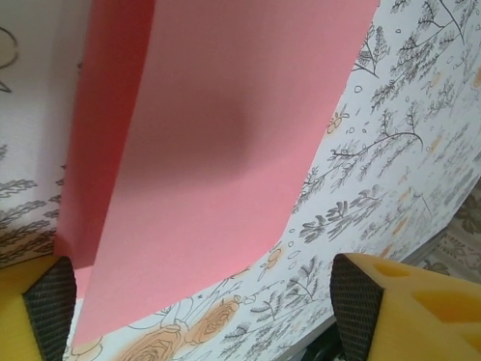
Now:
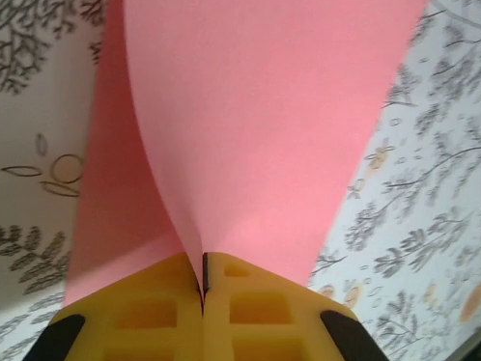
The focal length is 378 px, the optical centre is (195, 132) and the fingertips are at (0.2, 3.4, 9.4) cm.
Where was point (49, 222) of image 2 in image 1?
out of view
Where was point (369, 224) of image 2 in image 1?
[307, 189]
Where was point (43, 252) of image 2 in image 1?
out of view
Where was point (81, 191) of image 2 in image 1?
[11, 85]
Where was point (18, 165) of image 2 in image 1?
out of view
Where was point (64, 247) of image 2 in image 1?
out of view
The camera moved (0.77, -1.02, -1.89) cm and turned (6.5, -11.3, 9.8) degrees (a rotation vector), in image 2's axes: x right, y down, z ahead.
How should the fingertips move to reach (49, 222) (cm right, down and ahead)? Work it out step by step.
In image 1: out of view, so can't triangulate
Depth ≈ 8.7 cm
Right of the camera = (x - centre x) * depth / focal length = (49 - 195) * 8.7 / 378 = -3.4 cm
Down from the camera = (y - centre y) * depth / focal length = (222 - 132) * 8.7 / 378 = 2.1 cm
From the fingertips = (right, down, depth) - fingertips = (-3.4, 2.1, 8.7) - (0.2, 3.4, 9.4) = (-3.6, -1.3, -0.7) cm
Between the fingers? maybe
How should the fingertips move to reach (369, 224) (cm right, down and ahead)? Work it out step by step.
In image 1: (307, 189)
Lens distortion: small
With the camera's turn undone = (307, 189) rotated by (-6.5, 11.3, -9.8) degrees = (411, 212)
Parallax in x = 411 - 369 = 42 px
Pixels from centre = 411 - 195 = 216 px
Depth = (focal length * move right - pixels from centre * move ahead) / parallax = (378 * 0.77 - 216 * (-1.89)) / 42 = (291.06 - (-408.24)) / 42 = 699.3 / 42 = 16.6 cm
Right of the camera = (x - centre x) * depth / focal length = (369 - 195) * 16.6 / 378 = 7.6 cm
Down from the camera = (y - centre y) * depth / focal length = (224 - 132) * 16.6 / 378 = 4.0 cm
From the fingertips = (right, down, depth) - fingertips = (7.6, 4.0, 16.6) - (0.2, 3.4, 9.4) = (7.4, 0.6, 7.2) cm
Between the fingers? no
